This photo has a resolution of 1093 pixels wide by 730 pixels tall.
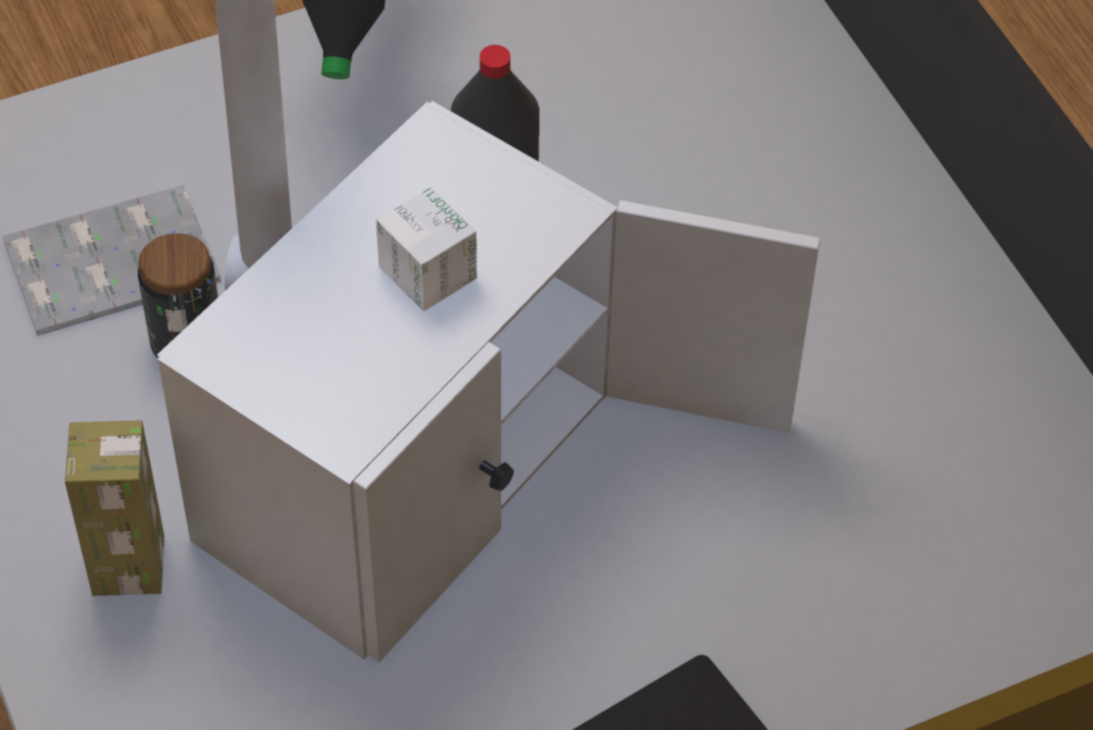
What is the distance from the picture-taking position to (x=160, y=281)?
2508 millimetres

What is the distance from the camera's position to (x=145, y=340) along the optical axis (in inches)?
103.68

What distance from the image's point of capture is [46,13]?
398.4cm

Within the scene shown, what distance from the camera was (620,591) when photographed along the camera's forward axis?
8.068 ft

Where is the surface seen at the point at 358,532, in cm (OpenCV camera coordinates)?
(-16.5, 14.7, 224.1)

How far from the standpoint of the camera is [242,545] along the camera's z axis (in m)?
2.413

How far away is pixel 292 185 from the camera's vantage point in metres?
2.762

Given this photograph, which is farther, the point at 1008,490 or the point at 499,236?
the point at 1008,490

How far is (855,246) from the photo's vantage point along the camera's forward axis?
2.722 metres

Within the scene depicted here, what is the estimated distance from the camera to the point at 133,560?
2400 millimetres

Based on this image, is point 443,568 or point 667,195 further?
point 667,195

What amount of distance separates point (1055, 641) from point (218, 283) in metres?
0.932

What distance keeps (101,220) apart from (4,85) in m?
1.254

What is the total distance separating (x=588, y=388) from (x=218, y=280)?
1.351ft

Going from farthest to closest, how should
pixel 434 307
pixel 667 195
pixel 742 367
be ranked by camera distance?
pixel 667 195, pixel 742 367, pixel 434 307

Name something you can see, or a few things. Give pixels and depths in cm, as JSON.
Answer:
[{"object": "book", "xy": [95, 257], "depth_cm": 268.6}]

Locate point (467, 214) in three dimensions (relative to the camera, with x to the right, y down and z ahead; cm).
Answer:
(-7.3, -13.8, 235.7)

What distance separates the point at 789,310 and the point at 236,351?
0.530 metres
